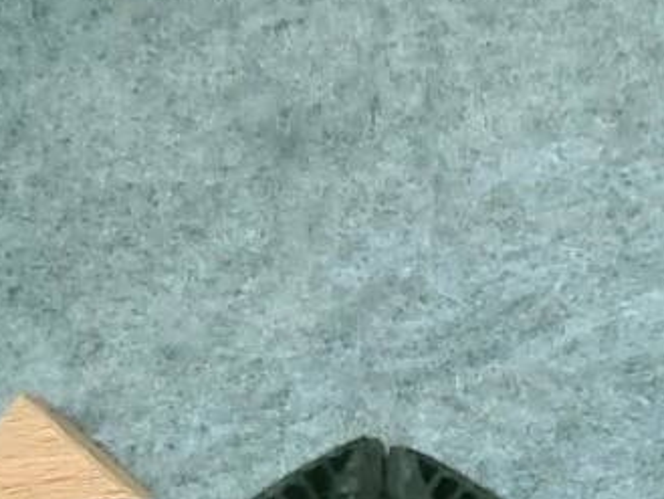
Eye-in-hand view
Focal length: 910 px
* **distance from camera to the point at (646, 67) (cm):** 19
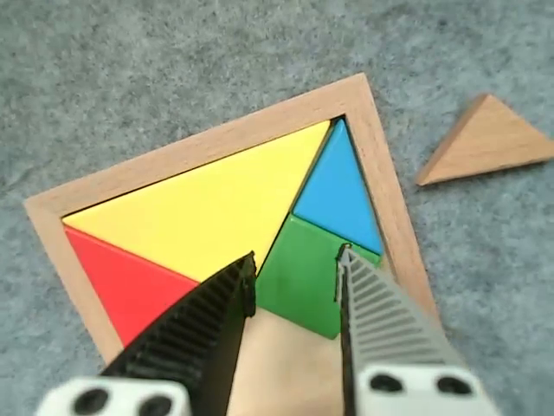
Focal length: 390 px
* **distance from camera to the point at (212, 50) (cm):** 13
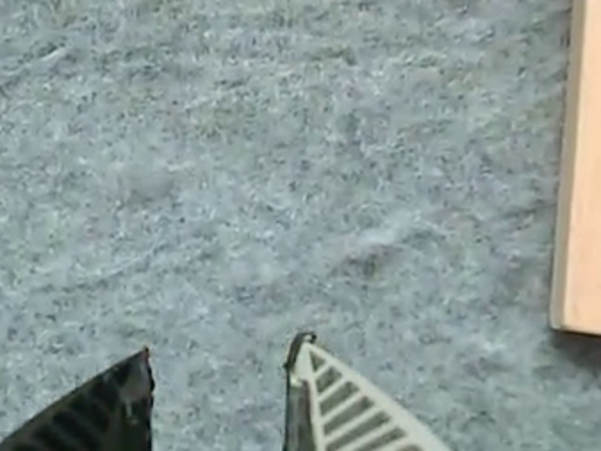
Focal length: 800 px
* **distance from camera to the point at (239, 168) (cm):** 16
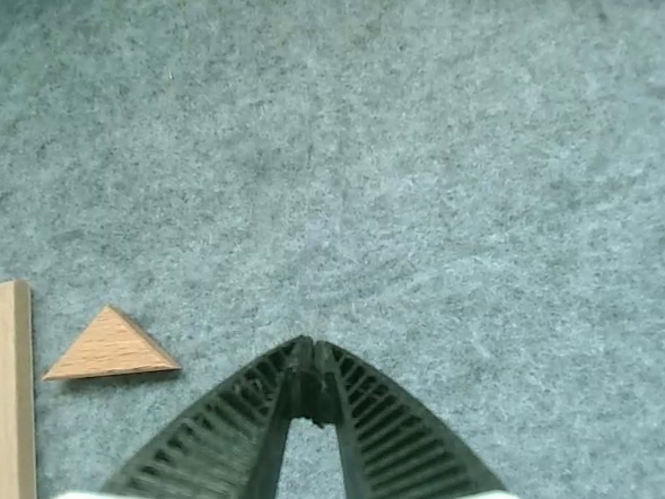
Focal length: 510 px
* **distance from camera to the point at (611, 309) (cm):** 17
